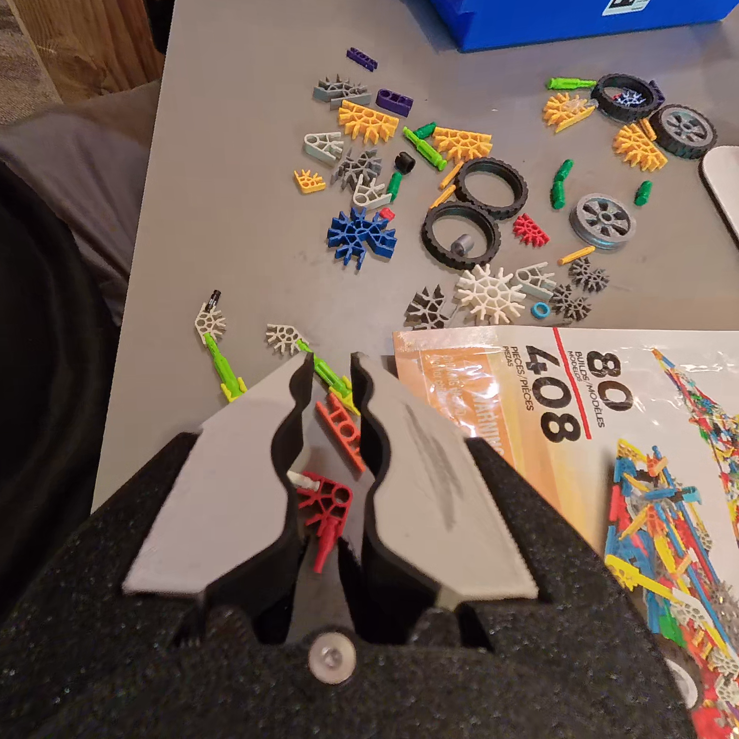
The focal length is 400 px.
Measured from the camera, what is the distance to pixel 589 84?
1.072 ft

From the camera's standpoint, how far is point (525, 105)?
31.0 cm

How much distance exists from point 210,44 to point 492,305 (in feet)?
0.84

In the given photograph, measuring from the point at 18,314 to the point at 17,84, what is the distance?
5.181 feet

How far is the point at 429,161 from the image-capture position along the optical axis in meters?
0.27

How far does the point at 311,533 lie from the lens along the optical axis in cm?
16.3

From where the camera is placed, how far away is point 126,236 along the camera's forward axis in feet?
1.05

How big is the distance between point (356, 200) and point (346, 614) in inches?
8.39

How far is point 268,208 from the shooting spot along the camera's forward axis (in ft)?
0.76

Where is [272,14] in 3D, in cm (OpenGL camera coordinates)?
(-7.1, 25.0, -30.2)

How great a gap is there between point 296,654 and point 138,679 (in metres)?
0.02

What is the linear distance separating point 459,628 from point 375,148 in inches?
10.26

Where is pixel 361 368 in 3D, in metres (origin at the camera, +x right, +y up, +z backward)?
(-0.003, 0.000, -0.125)

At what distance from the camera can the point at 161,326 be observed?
18.9cm

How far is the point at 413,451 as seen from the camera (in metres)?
0.09

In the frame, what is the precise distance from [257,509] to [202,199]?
0.677 ft

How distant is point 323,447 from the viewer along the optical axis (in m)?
0.18

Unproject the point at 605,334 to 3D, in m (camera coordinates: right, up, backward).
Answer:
(0.120, 0.017, -0.221)
